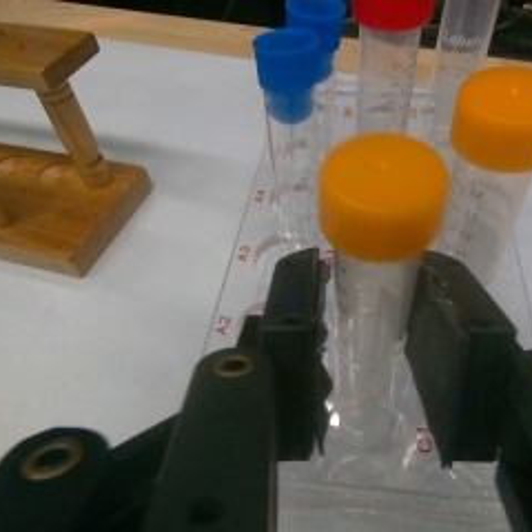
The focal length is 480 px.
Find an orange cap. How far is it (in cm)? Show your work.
Position in the image: (382, 176)
Endpoints: (320, 197), (446, 197)
Apparent size = 446 - 320 = 126 px
Actual size ≈ 1.7 cm
Distance = focal length × actual size / apparent size = 480 × 1.7 / 126 = 6.5 cm
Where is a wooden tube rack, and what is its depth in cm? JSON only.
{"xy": [27, 205], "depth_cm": 23.7}
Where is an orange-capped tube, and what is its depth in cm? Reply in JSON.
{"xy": [513, 100], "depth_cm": 8.7}
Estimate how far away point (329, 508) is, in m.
0.150
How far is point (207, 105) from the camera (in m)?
0.321
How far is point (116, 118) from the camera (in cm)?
31.4
